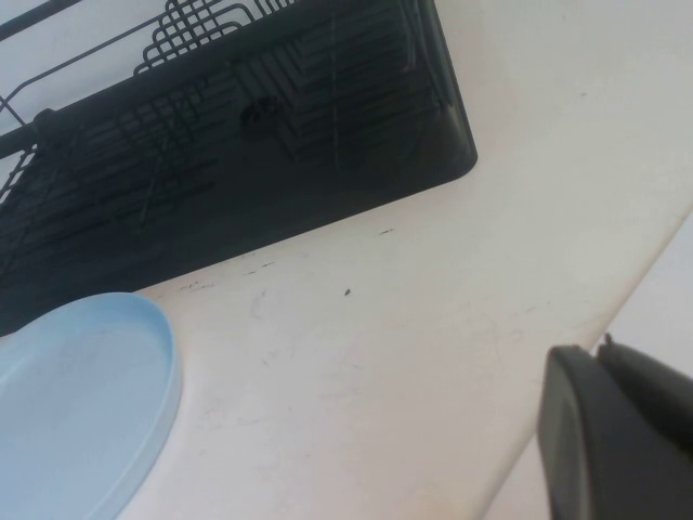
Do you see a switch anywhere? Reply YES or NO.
NO
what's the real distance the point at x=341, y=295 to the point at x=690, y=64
They're about 0.24 m apart.
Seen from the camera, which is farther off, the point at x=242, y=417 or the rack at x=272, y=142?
The rack at x=272, y=142 is further.
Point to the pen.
I don't see a pen.
